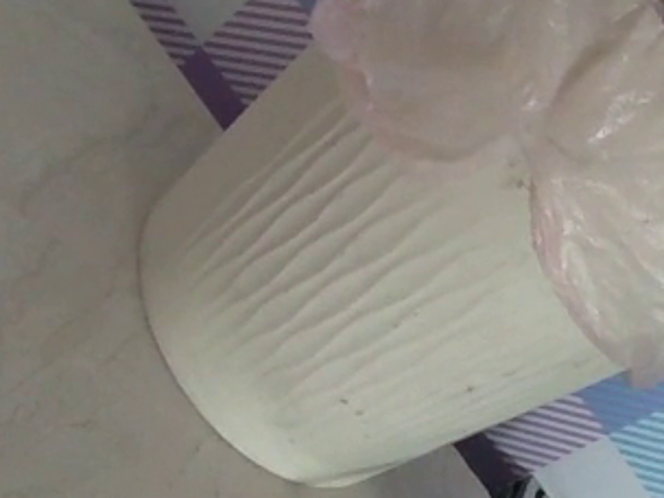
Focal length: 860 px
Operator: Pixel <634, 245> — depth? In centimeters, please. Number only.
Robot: 32.6
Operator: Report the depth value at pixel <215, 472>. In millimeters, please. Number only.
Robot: 447
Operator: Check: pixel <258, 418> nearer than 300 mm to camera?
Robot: no
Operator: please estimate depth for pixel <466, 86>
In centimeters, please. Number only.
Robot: 33.7
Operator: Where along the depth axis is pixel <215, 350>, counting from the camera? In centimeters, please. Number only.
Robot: 44.0
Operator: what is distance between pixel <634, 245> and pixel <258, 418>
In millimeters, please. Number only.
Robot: 215
